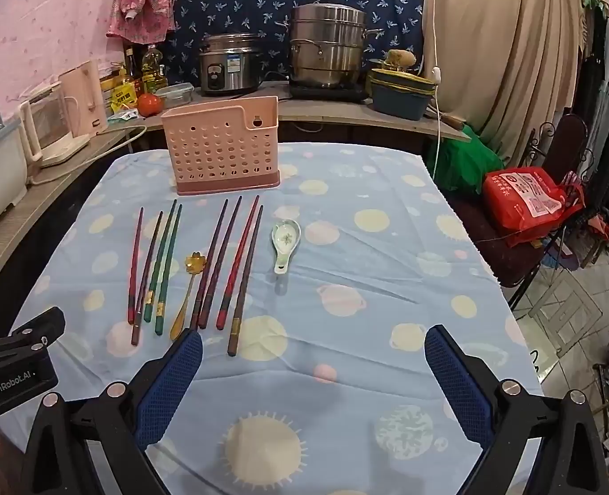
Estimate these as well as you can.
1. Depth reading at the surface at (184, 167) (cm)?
41.8 centimetres
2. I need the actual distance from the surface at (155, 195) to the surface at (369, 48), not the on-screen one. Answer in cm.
111.5 centimetres
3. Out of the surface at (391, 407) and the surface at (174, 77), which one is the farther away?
the surface at (174, 77)
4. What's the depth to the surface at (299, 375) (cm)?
22.6 centimetres
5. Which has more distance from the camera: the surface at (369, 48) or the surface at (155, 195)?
the surface at (369, 48)
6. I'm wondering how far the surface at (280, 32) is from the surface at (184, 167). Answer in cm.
102.2 centimetres
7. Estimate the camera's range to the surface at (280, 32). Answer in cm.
98.0 centimetres
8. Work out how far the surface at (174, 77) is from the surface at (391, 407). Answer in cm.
156.5 centimetres
